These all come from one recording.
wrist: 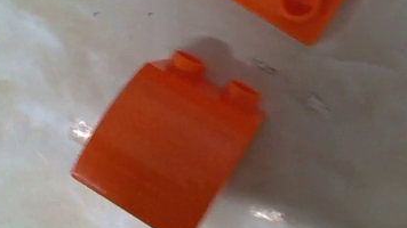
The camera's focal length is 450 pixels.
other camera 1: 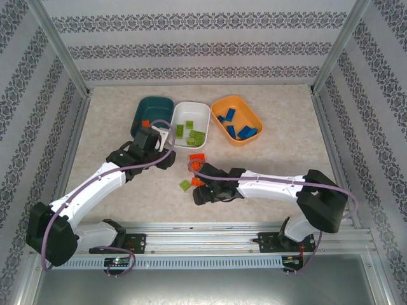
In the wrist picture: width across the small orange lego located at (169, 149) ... 3 cm
